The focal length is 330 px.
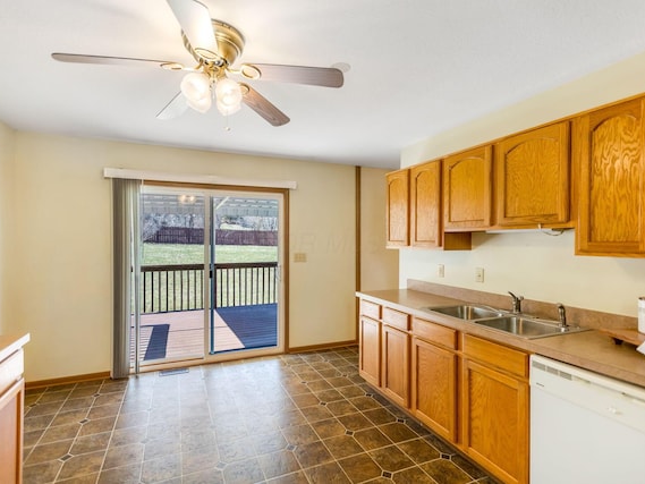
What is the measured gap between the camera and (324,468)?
81.4 inches

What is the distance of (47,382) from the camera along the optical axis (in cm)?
308

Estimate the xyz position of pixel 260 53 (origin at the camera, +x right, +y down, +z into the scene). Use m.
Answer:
(-0.34, -1.02, 1.77)

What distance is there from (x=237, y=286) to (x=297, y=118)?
8.27 ft

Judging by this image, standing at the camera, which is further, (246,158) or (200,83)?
(246,158)

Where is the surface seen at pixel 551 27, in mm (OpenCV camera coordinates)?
(1069, -1004, 1596)

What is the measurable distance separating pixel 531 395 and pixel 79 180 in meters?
4.01

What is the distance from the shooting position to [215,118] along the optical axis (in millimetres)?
2715

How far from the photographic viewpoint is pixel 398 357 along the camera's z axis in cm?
271

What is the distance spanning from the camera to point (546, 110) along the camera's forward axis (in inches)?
89.7

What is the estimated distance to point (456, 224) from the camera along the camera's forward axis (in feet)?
8.54

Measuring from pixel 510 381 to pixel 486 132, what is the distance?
1875 mm

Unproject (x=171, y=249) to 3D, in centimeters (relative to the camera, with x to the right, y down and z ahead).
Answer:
(-172, 9, 368)

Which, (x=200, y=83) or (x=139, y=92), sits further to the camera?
(x=139, y=92)

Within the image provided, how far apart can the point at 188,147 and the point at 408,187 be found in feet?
7.81

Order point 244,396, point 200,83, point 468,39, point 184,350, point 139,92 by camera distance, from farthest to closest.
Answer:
1. point 184,350
2. point 244,396
3. point 139,92
4. point 468,39
5. point 200,83

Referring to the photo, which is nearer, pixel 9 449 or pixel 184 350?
pixel 9 449

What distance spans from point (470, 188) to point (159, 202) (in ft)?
10.1

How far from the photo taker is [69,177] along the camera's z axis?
10.3 feet

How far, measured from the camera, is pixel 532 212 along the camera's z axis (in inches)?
81.2

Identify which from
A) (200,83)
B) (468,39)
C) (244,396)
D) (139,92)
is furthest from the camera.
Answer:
(244,396)

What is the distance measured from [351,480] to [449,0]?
99.3 inches

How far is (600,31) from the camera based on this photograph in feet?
5.34
